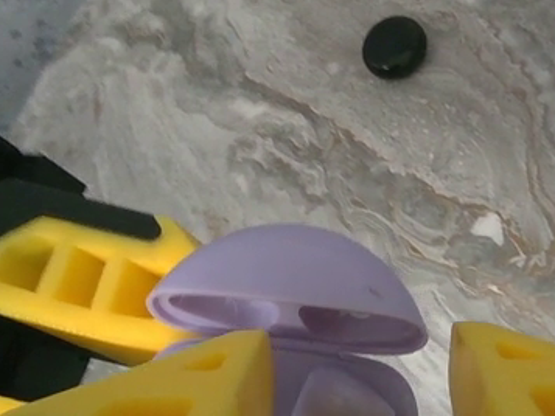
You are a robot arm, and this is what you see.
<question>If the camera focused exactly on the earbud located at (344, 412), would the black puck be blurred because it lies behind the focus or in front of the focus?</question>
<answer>behind the focus</answer>
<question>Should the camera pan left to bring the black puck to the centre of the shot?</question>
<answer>no</answer>
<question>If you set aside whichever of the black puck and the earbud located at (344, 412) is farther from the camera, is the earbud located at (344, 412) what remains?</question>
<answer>yes</answer>
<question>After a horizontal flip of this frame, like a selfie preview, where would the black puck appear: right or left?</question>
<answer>left</answer>
